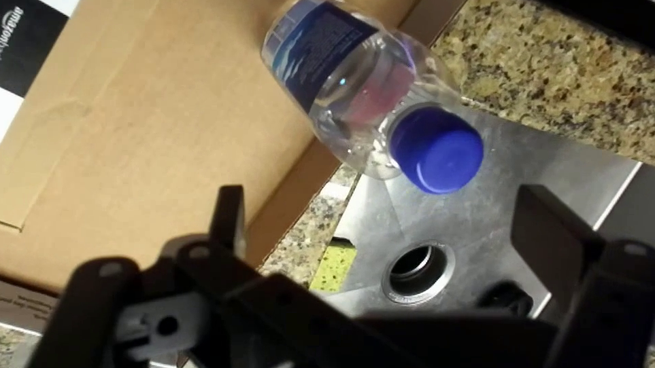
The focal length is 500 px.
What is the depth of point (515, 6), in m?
0.382
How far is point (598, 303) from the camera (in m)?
0.091
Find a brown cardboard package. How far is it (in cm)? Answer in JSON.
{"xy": [158, 120], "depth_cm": 35.0}
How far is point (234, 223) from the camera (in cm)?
13.1
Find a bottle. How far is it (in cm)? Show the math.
Pixel: (369, 85)
Opposite edges: (339, 158), (409, 37)
Size in pixels = sqrt((409 - 339)^2 + (158 - 37)^2) = 140 px
Actual size: about 6.7 cm
Distance = focal length * actual size / size in pixels = 500 * 6.7 / 140 = 23.9 cm
